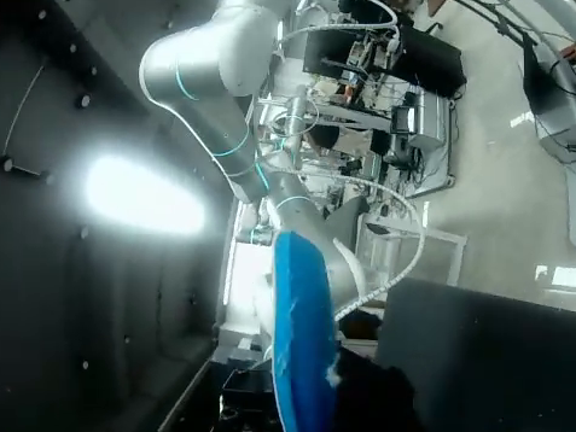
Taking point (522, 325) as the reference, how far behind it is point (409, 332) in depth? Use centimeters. My estimate is 34.9 centimeters.
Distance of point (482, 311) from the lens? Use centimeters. Somewhere near 29.7 centimeters.
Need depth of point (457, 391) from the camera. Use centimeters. Looks like 28.4 centimeters.
